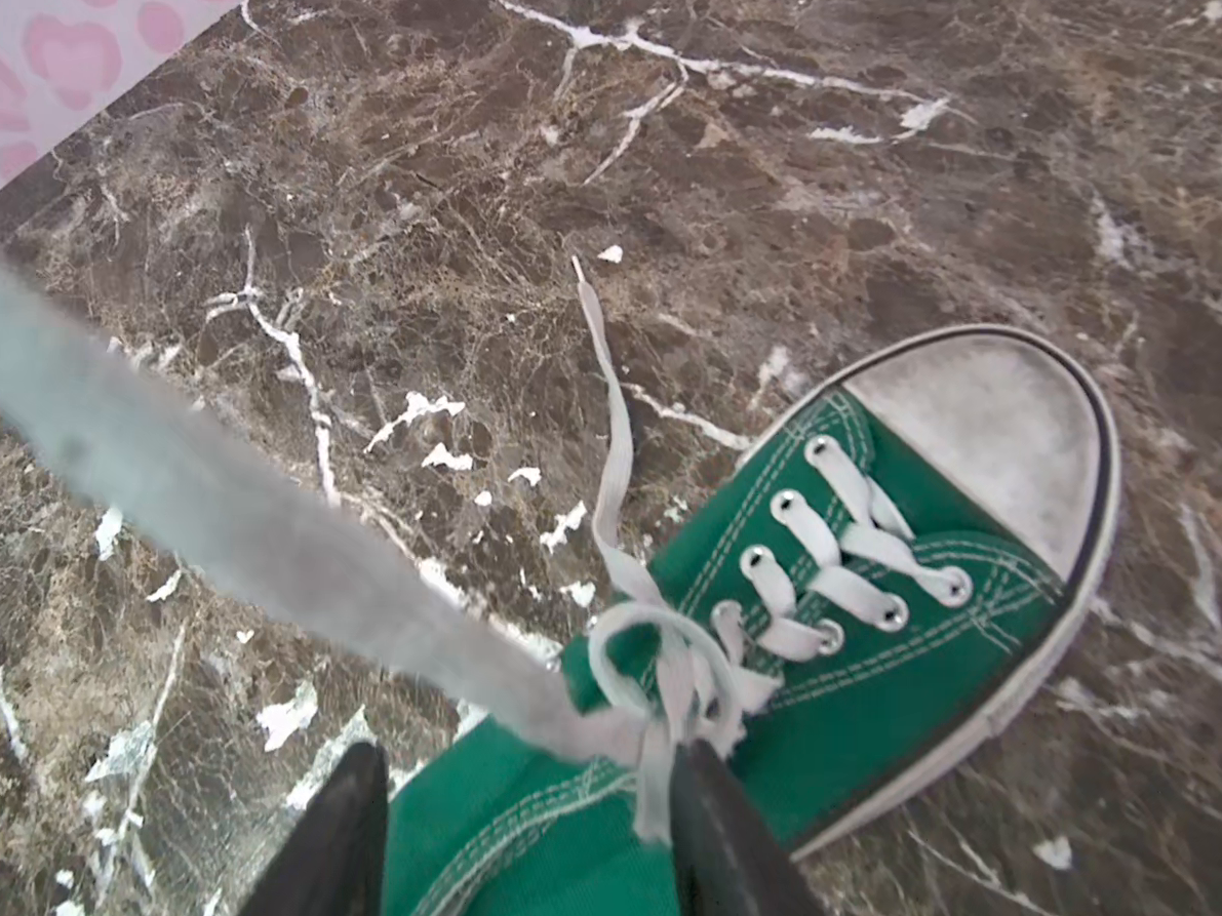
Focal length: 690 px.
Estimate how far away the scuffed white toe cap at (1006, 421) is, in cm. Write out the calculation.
True span ≈ 4.9 cm
Opposite edges: (954, 484), (1062, 355)
Apparent span = sqrt((1062 - 954)^2 + (484 - 355)^2) = 168 px
Depth = focal length * true span / apparent span = 690 * 4.9 / 168 = 20.1 cm
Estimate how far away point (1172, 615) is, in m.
0.19
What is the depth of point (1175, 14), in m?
0.29
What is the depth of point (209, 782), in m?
0.24
